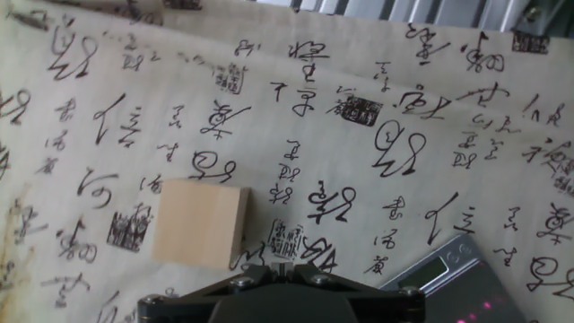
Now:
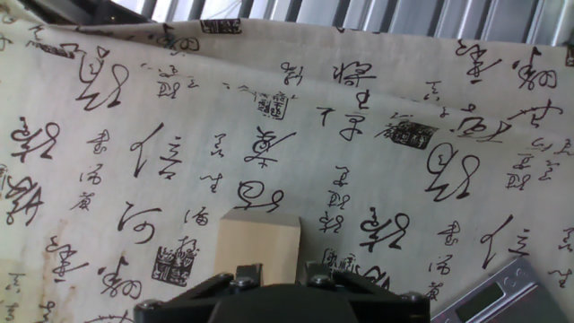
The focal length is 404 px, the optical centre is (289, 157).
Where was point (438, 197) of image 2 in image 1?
[384, 173]
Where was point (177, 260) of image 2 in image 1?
[131, 226]
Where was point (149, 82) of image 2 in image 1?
[115, 54]
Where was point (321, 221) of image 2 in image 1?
[271, 192]
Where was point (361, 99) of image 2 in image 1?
[307, 71]
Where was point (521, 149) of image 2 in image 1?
[464, 126]
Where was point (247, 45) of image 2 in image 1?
[207, 21]
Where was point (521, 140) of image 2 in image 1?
[462, 116]
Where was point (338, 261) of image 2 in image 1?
[286, 232]
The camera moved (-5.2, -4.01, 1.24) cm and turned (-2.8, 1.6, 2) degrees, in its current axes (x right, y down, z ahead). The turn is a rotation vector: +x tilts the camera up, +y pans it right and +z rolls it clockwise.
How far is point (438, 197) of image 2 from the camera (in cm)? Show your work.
Match in image 1: (384, 173)
Lens distortion: small
Without the rotation = (384, 173) rotated by (2.8, -1.6, -2) degrees = (372, 150)
Shift in x = 372 − 438 = -66 px
Pixels from centre = 372 − 289 = 83 px
Depth = (focal length × move right − pixels from centre × move ahead) / shift = (404 × (-5.2) − 83 × 1.24) / (-66) = (-2100.8 − 102.92) / (-66) = -2203.72 / (-66) = 33.4 cm
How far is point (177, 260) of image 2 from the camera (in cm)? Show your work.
Match in image 1: (131, 226)
Lens distortion: small
Without the rotation = (131, 226) rotated by (2.8, -1.6, -2) degrees = (121, 212)
Shift in x = 121 − 177 = -56 px
Pixels from centre = 121 − 289 = -168 px
Depth = (focal length × move right − pixels from centre × move ahead) / shift = (404 × (-5.2) − (-168) × 1.24) / (-56) = (-2100.8 − (-208.32)) / (-56) = -1892.48 / (-56) = 33.8 cm
